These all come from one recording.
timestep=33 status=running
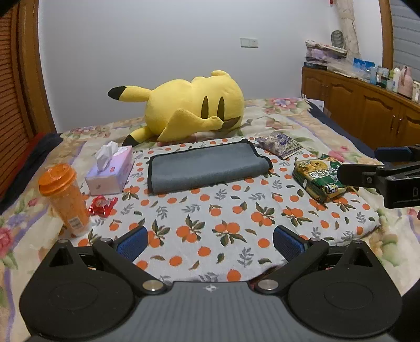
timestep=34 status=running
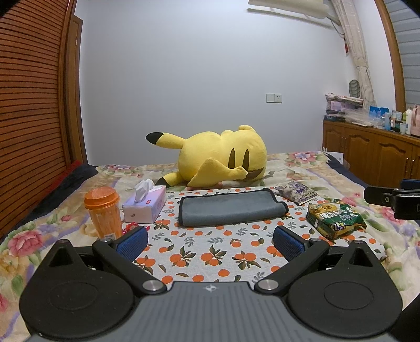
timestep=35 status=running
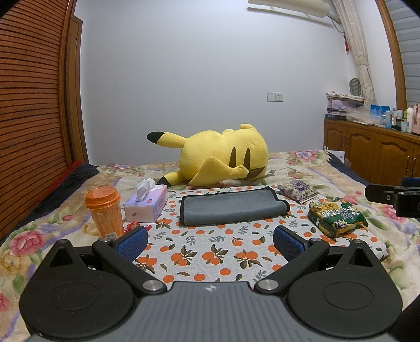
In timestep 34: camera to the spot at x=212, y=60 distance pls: 159.8 cm
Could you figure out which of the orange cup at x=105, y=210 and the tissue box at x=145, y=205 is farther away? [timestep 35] The tissue box
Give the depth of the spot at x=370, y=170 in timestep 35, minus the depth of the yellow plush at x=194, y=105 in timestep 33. 53.3 cm
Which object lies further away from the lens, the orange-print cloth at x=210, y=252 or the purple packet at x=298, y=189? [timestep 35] The purple packet
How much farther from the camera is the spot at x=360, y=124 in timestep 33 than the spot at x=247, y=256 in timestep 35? 72.9 cm
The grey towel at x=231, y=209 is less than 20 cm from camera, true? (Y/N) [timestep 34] N
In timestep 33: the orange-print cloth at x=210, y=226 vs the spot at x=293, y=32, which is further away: The spot at x=293, y=32
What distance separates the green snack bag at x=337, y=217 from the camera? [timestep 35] 41.0 cm
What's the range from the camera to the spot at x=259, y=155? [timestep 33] 53.8 cm
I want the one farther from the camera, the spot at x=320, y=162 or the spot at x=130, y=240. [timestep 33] The spot at x=320, y=162
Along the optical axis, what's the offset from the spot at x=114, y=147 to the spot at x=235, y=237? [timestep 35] -136.5 cm
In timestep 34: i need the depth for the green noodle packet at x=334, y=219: 41.0 cm
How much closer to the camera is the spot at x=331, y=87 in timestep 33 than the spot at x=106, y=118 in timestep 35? 38.3 cm
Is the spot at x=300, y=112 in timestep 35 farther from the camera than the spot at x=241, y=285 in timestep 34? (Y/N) Y
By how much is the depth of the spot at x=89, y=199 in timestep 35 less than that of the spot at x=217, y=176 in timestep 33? 10.6 cm
